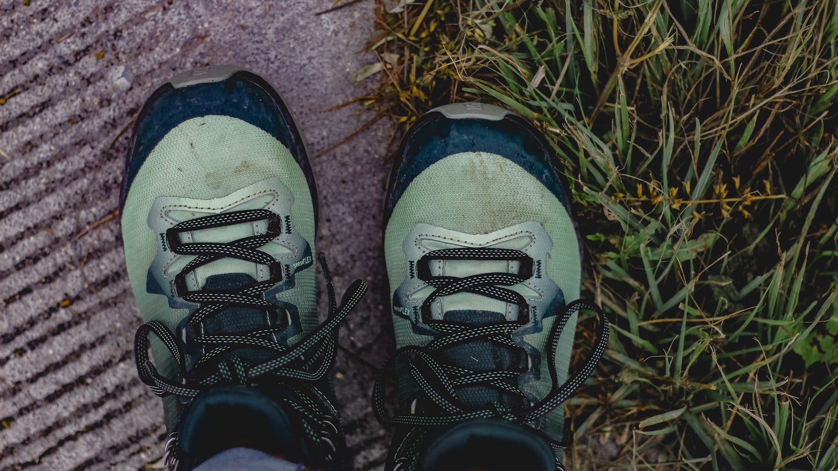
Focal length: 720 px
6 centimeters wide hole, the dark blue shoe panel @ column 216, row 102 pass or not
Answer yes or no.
no
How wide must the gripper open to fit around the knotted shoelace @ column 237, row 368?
12.0 centimeters
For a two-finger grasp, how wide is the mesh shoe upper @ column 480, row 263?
10.1 centimeters
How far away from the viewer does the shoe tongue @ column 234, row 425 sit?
31.7 centimeters
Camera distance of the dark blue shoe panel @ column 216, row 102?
38.7 centimeters
